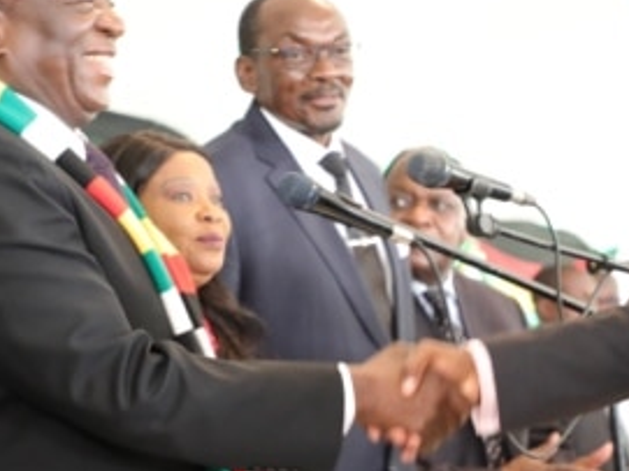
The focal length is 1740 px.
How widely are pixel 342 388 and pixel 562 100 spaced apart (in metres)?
6.33

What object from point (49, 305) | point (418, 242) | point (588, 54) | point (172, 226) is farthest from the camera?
point (588, 54)

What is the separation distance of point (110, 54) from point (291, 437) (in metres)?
0.98

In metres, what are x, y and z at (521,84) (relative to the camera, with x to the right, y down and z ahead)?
(1.09, -0.80, 9.20)

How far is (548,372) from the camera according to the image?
3.78 meters

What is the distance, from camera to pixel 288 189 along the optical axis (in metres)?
3.86

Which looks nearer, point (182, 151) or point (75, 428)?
point (75, 428)

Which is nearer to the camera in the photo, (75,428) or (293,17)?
(75,428)

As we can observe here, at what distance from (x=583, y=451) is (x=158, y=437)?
3915 millimetres

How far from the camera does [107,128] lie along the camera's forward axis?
8668mm

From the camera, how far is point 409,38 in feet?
28.0

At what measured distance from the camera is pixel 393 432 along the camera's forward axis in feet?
11.5

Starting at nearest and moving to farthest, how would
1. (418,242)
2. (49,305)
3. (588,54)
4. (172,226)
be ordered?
(49,305), (418,242), (172,226), (588,54)

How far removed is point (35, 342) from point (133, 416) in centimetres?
22

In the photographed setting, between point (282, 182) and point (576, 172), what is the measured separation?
243 inches

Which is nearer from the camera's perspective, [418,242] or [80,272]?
[80,272]

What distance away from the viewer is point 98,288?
3210mm

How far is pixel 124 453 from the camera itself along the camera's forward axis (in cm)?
324

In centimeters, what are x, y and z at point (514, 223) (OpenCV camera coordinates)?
(117, -7, 1018)

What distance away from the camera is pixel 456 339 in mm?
5629

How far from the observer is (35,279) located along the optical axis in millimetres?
3157

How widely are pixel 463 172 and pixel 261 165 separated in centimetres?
121

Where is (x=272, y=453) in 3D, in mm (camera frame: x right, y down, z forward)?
(-77, 400, 3202)
